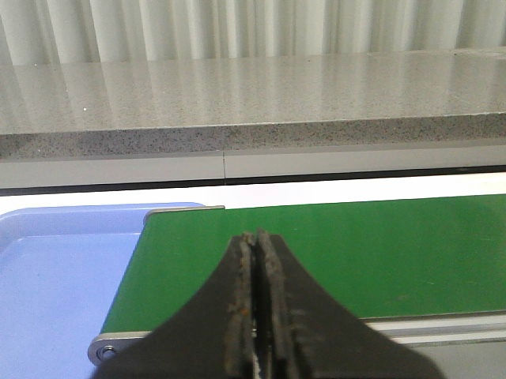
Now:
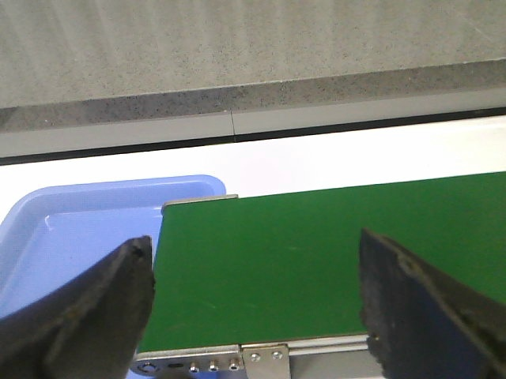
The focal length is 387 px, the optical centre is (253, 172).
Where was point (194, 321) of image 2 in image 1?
[168, 309]
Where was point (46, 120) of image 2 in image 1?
[39, 150]
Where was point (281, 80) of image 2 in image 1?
[273, 123]
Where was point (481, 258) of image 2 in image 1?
[480, 260]
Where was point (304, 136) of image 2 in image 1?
[294, 183]
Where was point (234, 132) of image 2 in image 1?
[225, 175]
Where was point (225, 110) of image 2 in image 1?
[218, 150]
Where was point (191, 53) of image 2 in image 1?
[189, 104]
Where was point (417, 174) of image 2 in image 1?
hidden
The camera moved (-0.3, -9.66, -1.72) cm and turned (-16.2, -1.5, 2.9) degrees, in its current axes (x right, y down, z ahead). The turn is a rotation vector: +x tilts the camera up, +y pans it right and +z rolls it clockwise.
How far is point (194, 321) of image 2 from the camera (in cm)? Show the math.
Same point in image 1: (168, 309)
Lens distortion: small
With the camera's turn undone = (168, 309) rotated by (16.2, 1.5, -2.9) degrees = (187, 197)
Disparity in y = 197 − 321 = -124 px
Pixels from centre = 197 − 172 = 25 px
Depth = (focal length × move down − pixels from centre × move ahead) / disparity = (387 × (-9.66) − 25 × (-1.72)) / (-124) = (-3738.42 − (-43)) / (-124) = -3695.42 / (-124) = 29.8 cm
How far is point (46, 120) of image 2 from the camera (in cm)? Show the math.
Same point in image 1: (39, 150)
Lens distortion: small
With the camera's turn undone = (39, 150) rotated by (16.2, 1.5, -2.9) degrees = (37, 48)
Disparity in y = 48 − 120 = -72 px
Pixels from centre = 48 − 172 = -124 px
Depth = (focal length × move down − pixels from centre × move ahead) / disparity = (387 × (-9.66) − (-124) × (-1.72)) / (-72) = (-3738.42 − 213.28) / (-72) = -3951.7 / (-72) = 54.9 cm
